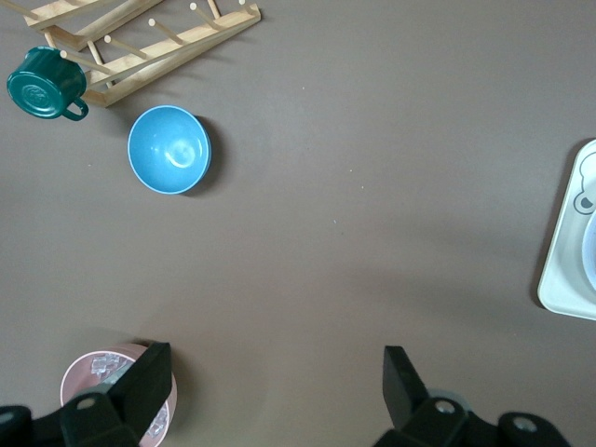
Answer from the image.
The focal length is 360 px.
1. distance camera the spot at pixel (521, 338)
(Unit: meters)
The spot at pixel (521, 338) sits about 0.578 meters away.
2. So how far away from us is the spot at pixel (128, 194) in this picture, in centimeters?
About 63.9 centimeters from the camera.
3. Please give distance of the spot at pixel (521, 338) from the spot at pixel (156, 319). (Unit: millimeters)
About 630 millimeters apart.
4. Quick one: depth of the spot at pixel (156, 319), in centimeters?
Close to 66.7 centimeters.
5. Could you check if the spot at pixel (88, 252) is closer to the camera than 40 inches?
Yes.
